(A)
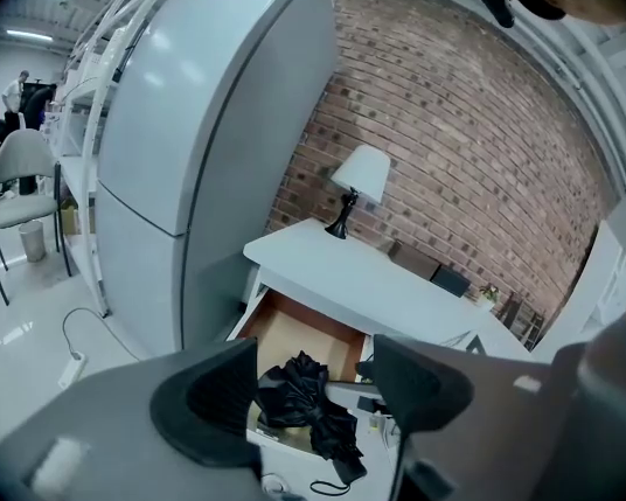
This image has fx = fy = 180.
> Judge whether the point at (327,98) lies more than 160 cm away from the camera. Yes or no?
No
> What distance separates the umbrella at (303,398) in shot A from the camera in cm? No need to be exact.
27
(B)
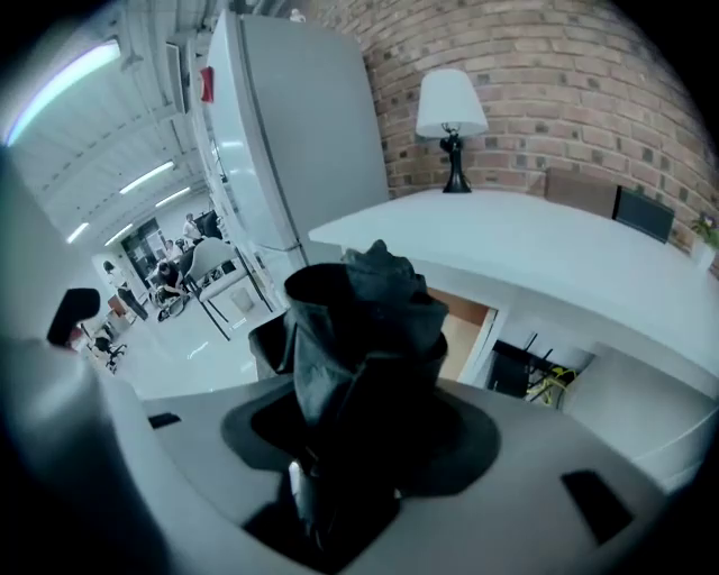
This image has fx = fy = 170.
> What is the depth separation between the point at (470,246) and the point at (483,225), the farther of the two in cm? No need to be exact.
5
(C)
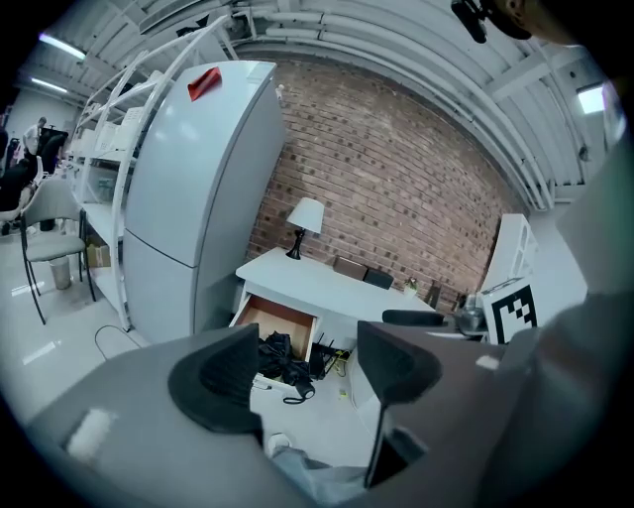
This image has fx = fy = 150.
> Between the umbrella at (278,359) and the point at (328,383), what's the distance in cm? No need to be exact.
78
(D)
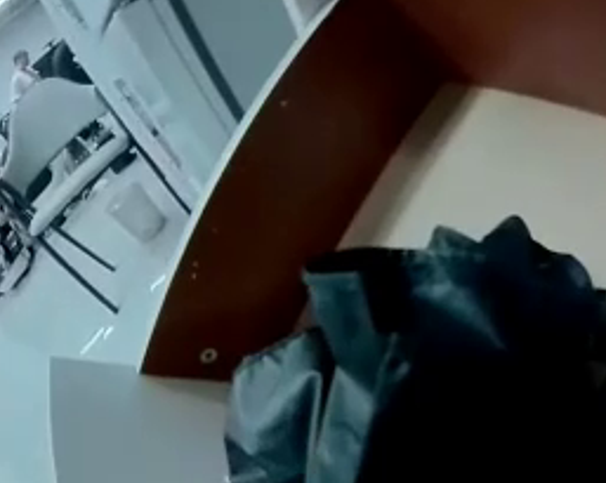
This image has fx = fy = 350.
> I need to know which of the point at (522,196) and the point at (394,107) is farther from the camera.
point at (394,107)
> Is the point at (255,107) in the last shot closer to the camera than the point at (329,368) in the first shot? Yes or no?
Yes
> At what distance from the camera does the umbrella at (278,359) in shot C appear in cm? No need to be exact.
41
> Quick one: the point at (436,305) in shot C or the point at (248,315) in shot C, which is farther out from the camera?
point at (436,305) in shot C
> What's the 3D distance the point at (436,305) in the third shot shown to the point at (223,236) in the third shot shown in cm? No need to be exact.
156
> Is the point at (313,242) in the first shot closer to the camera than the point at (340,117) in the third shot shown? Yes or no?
Yes
